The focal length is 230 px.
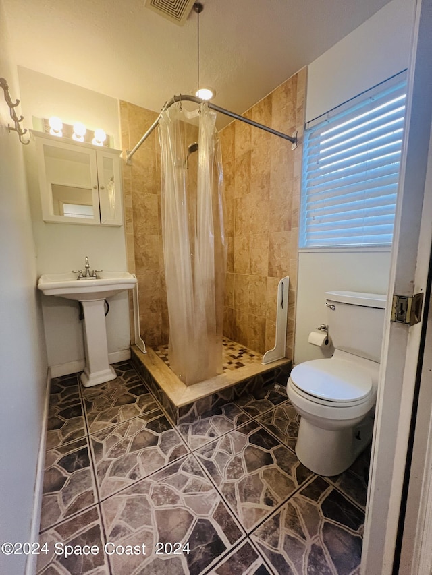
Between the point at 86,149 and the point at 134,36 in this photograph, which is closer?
the point at 134,36

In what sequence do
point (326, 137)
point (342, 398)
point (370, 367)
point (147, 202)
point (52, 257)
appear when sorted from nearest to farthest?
point (342, 398) < point (370, 367) < point (326, 137) < point (52, 257) < point (147, 202)

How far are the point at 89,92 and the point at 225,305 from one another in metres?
2.41

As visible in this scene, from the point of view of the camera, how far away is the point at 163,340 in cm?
253

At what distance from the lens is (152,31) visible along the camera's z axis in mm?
1442

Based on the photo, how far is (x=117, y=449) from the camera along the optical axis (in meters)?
1.33

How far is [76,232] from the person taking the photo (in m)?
2.05

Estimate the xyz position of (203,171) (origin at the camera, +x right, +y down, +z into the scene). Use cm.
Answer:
(-8, -74, 145)

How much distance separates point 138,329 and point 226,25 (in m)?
2.39

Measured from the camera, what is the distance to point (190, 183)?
1.52 m

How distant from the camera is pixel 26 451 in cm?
92

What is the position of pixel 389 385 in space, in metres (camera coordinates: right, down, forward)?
(0.43, 0.25, 0.57)

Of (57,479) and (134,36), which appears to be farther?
(134,36)

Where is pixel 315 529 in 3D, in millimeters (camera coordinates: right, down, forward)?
(412, 1002, 944)

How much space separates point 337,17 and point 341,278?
158 centimetres

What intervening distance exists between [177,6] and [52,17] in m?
0.76

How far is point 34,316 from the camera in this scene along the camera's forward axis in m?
1.48

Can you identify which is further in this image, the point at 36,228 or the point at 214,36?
the point at 36,228

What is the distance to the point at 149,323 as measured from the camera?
2.46 m

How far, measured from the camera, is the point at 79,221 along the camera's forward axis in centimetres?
203

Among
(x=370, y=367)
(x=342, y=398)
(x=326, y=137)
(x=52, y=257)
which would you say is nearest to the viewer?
(x=342, y=398)

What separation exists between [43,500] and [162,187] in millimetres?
1810

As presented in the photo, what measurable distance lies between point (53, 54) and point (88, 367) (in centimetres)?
240
